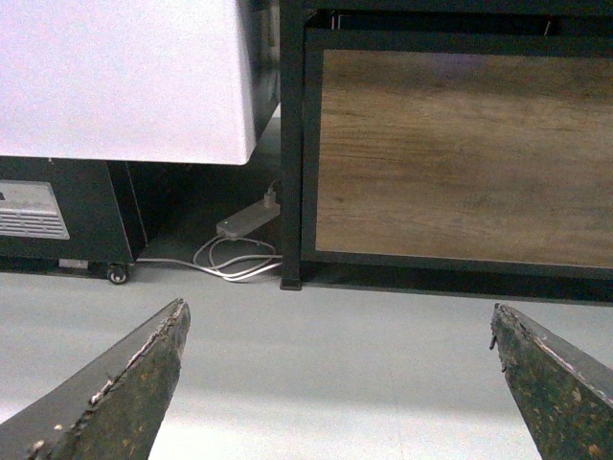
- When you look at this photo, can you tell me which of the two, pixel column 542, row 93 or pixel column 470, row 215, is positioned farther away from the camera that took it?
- Pixel column 470, row 215 is the farther one.
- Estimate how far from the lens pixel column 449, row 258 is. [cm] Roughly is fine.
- Approximately 79 cm.
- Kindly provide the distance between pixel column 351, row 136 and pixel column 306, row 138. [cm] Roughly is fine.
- Approximately 8 cm.
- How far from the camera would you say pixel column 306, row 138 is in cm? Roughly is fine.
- 69 cm, roughly.
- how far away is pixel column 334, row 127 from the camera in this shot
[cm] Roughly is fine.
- The camera is 67 cm from pixel column 334, row 127.
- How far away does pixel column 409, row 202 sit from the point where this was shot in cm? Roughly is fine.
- 74 cm.
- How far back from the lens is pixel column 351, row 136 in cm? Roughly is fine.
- Depth: 68 cm.
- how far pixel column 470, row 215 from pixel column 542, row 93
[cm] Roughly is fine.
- It comes to 24 cm.
